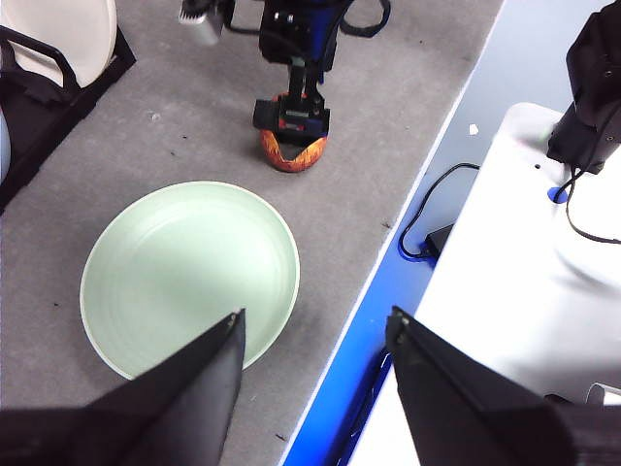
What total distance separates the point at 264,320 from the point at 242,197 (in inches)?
4.95

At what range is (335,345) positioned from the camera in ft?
1.329

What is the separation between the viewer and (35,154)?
479 millimetres

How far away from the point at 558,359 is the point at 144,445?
0.409m

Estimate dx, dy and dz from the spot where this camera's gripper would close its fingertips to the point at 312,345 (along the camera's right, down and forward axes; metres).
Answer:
(-0.004, 0.075, 0.272)

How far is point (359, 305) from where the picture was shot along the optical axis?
42.7 cm

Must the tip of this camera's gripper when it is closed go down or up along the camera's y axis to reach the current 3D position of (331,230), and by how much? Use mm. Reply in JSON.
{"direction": "up", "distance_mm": 30}

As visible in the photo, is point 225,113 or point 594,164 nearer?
point 594,164

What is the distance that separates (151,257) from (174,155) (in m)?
0.125

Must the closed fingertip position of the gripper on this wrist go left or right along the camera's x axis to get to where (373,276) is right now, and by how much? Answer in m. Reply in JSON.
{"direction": "right", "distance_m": 0.055}

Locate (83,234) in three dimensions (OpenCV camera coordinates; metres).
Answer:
(-0.240, 0.000, 0.455)

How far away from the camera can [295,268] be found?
0.414 meters

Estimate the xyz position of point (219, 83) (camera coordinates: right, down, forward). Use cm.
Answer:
(-11.9, -18.3, 53.7)

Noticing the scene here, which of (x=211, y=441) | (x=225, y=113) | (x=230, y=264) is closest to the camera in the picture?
(x=211, y=441)

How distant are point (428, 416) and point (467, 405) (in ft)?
0.069

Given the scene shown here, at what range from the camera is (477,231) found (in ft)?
1.446

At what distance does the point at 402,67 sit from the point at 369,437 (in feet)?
1.370

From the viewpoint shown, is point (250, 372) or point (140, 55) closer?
point (250, 372)

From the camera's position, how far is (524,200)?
1.490 ft

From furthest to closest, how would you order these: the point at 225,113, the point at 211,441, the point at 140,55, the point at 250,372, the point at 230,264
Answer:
the point at 140,55 → the point at 225,113 → the point at 230,264 → the point at 250,372 → the point at 211,441

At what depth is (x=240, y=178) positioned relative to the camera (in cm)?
48.2

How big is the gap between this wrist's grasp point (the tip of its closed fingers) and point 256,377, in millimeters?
286

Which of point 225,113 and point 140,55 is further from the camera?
point 140,55

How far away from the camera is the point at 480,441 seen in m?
0.075

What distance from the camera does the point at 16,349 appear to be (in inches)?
16.08

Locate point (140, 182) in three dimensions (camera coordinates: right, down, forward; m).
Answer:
(-0.193, -0.057, 0.481)

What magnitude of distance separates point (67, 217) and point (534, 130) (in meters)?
0.511
